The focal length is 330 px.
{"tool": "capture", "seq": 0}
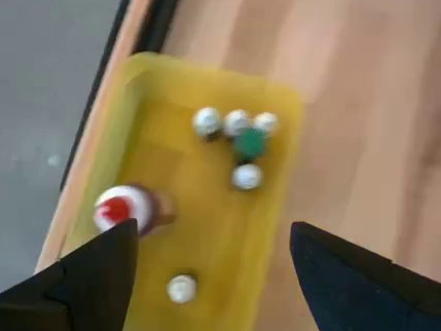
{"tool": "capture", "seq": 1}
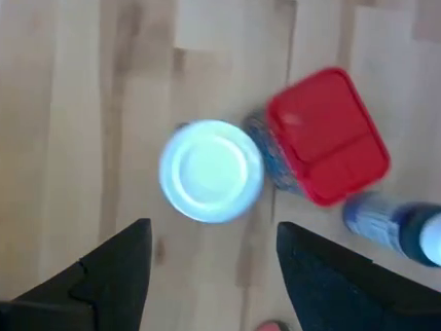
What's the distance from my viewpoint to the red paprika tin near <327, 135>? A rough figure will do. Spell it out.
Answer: seven inches
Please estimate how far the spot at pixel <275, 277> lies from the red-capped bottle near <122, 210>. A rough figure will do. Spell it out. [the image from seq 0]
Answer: six inches
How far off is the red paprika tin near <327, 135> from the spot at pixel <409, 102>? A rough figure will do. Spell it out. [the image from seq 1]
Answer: five inches
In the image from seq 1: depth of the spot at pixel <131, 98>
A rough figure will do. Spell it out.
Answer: ten inches
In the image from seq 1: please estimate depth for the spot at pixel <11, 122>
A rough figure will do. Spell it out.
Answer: nine inches
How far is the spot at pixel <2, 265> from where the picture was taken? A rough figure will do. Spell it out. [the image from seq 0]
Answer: forty-one inches
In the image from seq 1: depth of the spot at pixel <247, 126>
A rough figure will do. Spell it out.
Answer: ten inches
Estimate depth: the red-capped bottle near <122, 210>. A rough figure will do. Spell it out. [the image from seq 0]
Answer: seven inches
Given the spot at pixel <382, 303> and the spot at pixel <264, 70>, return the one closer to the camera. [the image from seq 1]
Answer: the spot at pixel <382, 303>
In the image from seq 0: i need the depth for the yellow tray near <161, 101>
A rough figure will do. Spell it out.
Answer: eleven inches
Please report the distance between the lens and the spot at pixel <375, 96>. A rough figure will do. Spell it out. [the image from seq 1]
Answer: ten inches
